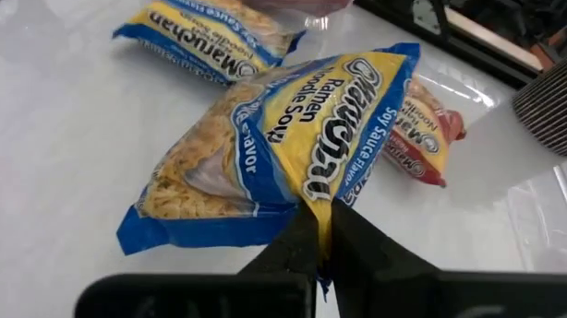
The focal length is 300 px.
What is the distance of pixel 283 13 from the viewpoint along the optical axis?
0.358 metres

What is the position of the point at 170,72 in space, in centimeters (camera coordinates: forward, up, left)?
(25.6, 7.4, 9.6)

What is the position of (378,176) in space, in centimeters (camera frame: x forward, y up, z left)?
(27.5, -1.6, -8.8)

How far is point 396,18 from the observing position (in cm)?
44.9

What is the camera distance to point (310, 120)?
0.111 meters

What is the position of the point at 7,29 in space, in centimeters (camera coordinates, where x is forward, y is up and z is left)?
(22.4, 9.6, 20.4)

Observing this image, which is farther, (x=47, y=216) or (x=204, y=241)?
(x=47, y=216)

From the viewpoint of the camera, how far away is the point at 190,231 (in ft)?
0.389

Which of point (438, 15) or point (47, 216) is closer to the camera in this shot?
point (47, 216)

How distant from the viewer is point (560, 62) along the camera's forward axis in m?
0.408

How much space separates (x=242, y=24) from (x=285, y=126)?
19.6 centimetres

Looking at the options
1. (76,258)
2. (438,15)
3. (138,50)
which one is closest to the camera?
(76,258)

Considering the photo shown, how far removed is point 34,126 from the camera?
19.4cm

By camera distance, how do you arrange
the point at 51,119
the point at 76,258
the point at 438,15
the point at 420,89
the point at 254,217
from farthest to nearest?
1. the point at 438,15
2. the point at 420,89
3. the point at 51,119
4. the point at 76,258
5. the point at 254,217

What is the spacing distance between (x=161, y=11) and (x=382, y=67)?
0.617 feet

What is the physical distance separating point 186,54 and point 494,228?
0.330m

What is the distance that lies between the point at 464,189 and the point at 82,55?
1.217 ft

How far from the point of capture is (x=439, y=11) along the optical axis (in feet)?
1.485

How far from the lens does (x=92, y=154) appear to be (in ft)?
0.648

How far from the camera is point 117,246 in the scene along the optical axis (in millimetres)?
174

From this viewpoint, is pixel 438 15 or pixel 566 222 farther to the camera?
pixel 438 15

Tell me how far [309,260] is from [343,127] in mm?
63
